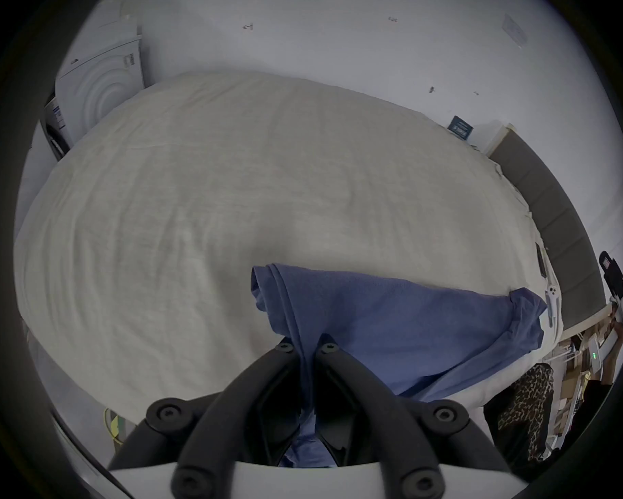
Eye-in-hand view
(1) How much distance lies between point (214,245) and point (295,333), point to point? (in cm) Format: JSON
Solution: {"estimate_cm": 15.7}
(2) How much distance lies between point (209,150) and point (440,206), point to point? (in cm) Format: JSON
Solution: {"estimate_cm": 46.3}
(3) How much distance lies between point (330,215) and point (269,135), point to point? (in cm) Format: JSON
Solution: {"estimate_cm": 21.4}
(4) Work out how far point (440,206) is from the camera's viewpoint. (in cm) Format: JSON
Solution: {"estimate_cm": 34.4}
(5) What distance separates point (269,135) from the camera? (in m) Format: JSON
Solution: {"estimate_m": 0.327}
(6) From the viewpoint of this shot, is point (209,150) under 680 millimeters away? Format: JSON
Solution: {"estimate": true}
